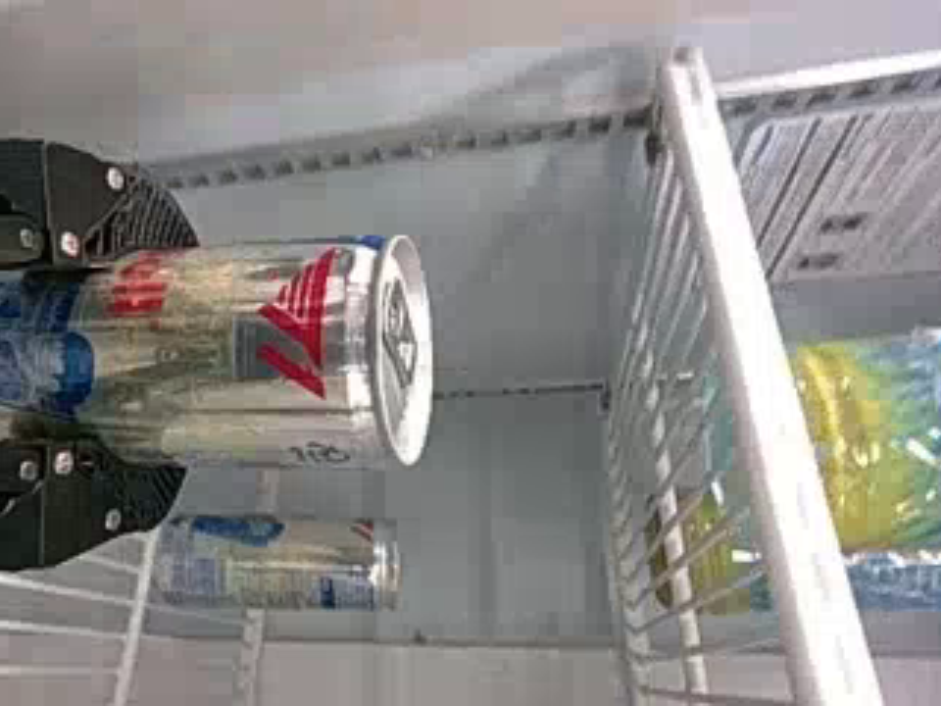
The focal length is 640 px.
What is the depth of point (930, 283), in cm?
36.7
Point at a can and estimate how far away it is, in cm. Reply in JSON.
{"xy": [269, 563], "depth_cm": 35.0}
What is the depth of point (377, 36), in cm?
23.6
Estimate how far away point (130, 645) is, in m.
0.337
